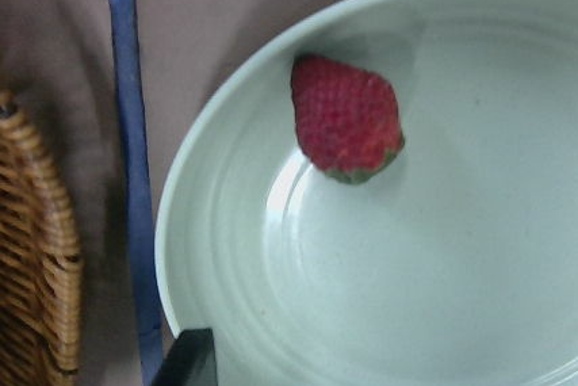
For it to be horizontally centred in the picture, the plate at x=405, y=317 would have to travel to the left.
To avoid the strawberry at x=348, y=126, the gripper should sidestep right.
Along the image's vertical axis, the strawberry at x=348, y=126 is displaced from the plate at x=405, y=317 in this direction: up.
